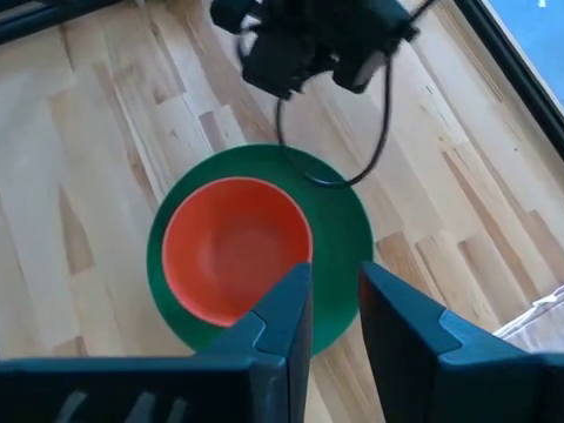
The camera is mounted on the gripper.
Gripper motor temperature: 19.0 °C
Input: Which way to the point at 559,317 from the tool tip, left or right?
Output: right
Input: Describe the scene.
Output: A red-orange bowl sits on a round green plate on a light wooden tabletop. Dark gripper fingers reach in from the bottom, and a dark device with a looping cable is at the top. A blue area shows in the upper right corner.
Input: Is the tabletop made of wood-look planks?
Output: Yes, the surface has a light wood plank pattern.
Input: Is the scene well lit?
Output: Yes, bright and evenly lit.
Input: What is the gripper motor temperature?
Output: 19.0 °C
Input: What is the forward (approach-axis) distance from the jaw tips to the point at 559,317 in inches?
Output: approximately 11 in
